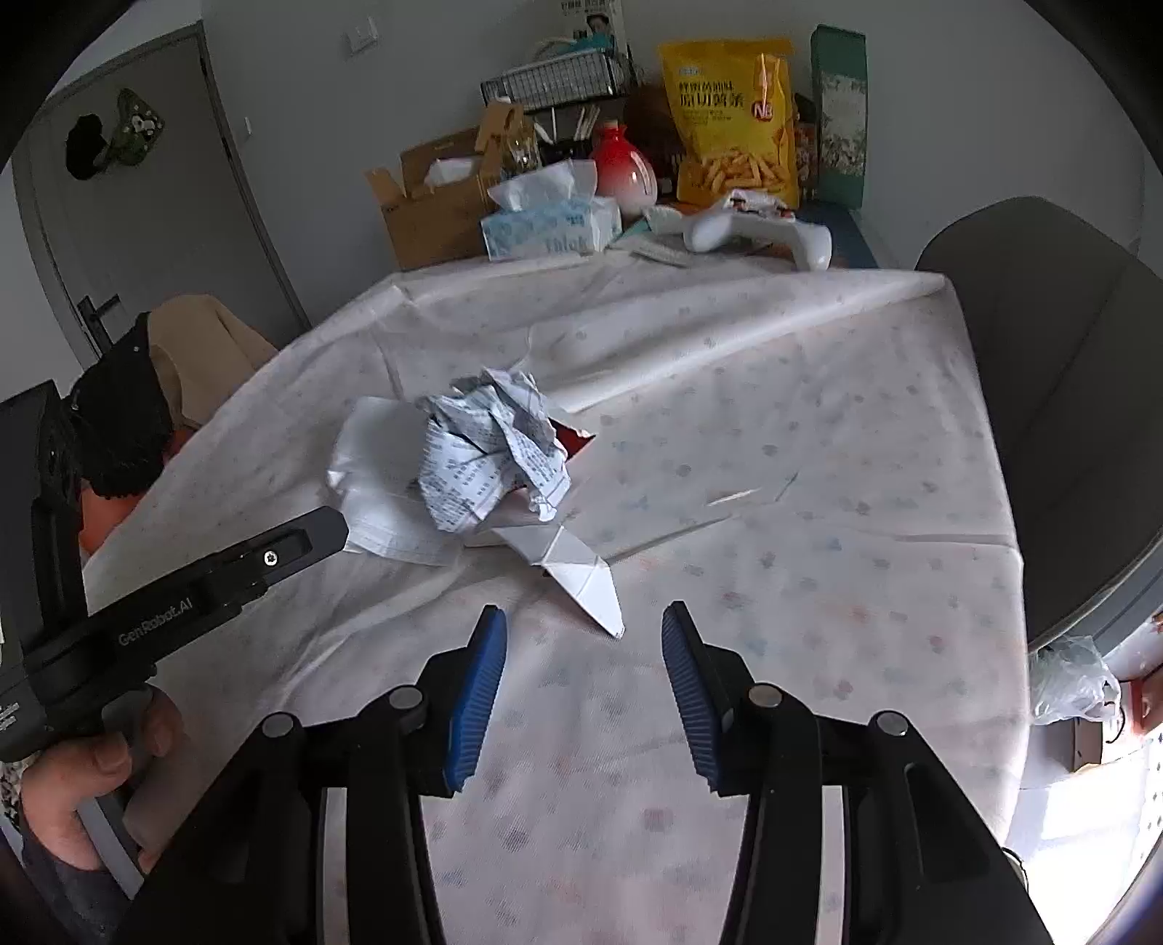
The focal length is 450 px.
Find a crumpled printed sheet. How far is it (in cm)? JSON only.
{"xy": [495, 451], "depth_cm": 17.2}
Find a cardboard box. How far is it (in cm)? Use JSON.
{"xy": [437, 204], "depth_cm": 45.8}
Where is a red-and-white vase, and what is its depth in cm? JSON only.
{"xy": [622, 168], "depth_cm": 45.7}
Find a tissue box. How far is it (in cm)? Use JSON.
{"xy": [553, 226], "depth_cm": 40.6}
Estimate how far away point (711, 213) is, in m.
0.380
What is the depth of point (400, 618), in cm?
18.3
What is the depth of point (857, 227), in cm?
46.4
